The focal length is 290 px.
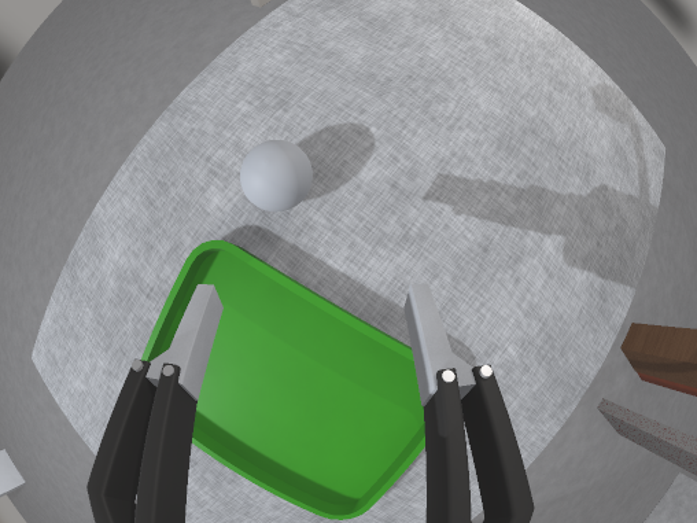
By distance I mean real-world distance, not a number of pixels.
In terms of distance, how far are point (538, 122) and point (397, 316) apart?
0.256 metres

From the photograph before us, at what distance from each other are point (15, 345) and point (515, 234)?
91.62 inches

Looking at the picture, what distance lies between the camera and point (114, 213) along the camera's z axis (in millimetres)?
243

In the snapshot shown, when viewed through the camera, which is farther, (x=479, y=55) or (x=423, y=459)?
(x=479, y=55)

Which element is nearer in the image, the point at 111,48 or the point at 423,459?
the point at 423,459

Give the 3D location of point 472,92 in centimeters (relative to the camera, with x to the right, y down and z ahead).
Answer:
(13.2, -17.2, 24.9)

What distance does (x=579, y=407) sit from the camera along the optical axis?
2.775 ft

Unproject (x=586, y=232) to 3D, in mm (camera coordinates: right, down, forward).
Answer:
(254, -28, 238)

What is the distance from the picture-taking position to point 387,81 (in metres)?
0.250

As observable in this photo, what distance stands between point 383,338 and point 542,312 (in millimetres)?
159

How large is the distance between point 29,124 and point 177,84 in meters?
1.522

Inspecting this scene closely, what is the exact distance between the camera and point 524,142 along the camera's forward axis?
0.803ft

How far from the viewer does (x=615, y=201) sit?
24.0 centimetres

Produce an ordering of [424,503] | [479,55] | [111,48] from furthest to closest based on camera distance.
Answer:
[111,48] > [479,55] > [424,503]

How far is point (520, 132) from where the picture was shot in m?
0.245

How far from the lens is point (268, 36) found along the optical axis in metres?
0.257

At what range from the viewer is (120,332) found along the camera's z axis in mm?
234
